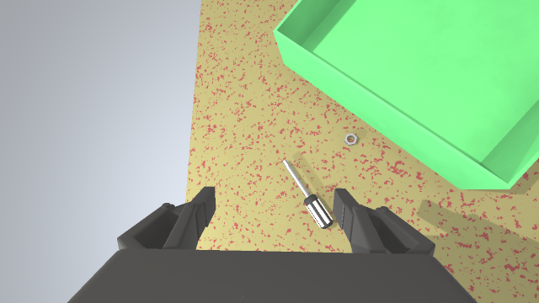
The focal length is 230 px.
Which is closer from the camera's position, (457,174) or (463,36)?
(457,174)

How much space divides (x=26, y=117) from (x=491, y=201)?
236.5 cm

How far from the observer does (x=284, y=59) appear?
1.225 feet

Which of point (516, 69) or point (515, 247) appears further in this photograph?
point (516, 69)

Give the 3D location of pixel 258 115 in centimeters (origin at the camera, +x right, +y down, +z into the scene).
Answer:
(-1.8, -6.1, 39.1)

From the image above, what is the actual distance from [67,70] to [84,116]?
1.309ft

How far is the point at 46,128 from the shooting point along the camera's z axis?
1.512 meters

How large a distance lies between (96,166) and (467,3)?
1.699 m

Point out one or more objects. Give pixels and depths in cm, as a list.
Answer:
- screwdriver (313, 203): 32.7 cm
- nut (352, 135): 34.1 cm
- bin (430, 78): 33.1 cm

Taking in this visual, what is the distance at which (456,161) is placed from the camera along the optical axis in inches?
9.80

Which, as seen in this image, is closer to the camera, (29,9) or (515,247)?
(515,247)

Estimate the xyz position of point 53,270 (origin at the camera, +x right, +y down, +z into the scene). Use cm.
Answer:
(-124.5, 68.7, 131.4)

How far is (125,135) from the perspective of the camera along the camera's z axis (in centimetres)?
134.1

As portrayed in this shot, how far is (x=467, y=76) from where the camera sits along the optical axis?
32.0 cm

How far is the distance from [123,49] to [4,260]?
4.956 feet

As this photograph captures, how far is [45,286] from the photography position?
51.64 inches

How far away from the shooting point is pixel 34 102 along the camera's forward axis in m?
1.579

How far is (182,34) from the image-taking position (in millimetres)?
1355
